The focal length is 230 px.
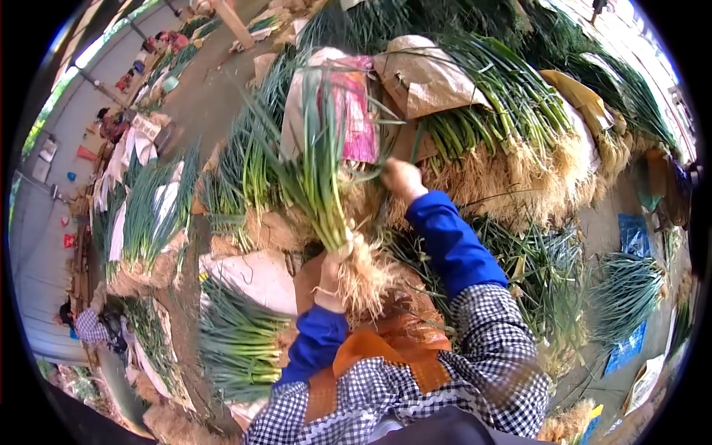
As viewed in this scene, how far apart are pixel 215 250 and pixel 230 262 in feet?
0.351

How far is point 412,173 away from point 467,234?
199 mm

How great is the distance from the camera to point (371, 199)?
0.607m

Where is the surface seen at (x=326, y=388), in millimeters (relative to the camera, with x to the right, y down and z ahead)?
(-46, 232, 262)

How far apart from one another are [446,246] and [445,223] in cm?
4.7

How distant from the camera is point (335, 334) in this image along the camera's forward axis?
1.266ft

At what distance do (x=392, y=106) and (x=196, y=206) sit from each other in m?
1.420

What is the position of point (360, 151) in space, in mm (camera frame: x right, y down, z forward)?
(4, -200, 590)

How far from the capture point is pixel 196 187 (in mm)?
1335

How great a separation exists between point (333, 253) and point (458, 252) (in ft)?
0.736

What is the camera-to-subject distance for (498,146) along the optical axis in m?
0.459

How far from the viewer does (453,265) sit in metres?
0.380

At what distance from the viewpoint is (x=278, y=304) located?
37.92 inches

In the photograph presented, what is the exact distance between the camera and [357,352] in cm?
36.3

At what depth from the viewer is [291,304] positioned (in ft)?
3.073

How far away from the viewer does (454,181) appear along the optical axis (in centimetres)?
52.9

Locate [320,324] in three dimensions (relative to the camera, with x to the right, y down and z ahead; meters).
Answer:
(-0.072, 0.184, 0.394)
